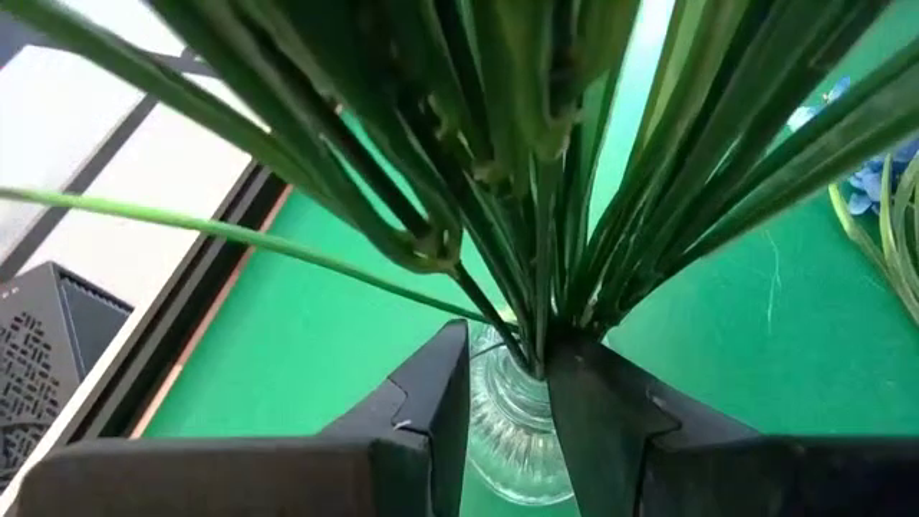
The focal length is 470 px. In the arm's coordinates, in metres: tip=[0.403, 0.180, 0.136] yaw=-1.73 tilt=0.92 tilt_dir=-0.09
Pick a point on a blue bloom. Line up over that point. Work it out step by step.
Blue bloom: at (859, 200)
Where the gripper would land: (507, 343)
Error right in the image ≈ 0.206 m
Error up in the image ≈ 0.129 m
Image right, in the arm's axes = (cos(yaw), sin(yaw)) = (cos(-1.73), sin(-1.73)) = (-0.159, -0.987)
Image up, in the arm's axes = (-sin(yaw), cos(yaw)) = (0.987, -0.159)
Move = error right × image right + error up × image up = 0.206 × (-0.159, -0.987) + 0.129 × (0.987, -0.159) = (0.095, -0.224) m
New position = tip + move = (0.403, 0.180) + (0.095, -0.224) = (0.498, -0.044) m
Distance to move = √(0.095² + (-0.224)²) = 0.243 m
Lined up before the move (within 0.02 m)? 0.243 ≥ 0.02, so no
